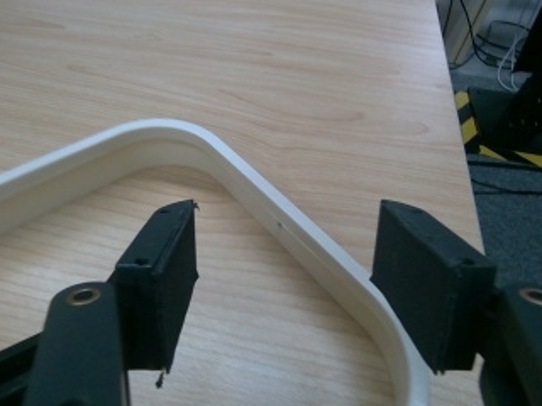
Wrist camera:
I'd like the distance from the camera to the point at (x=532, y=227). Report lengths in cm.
102.1 cm
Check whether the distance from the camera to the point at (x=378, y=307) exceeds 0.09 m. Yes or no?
Yes
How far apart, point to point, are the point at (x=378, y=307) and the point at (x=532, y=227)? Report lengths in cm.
111.7 cm
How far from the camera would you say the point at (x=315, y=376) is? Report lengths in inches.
5.6 in
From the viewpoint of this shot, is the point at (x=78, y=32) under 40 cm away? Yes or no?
Yes
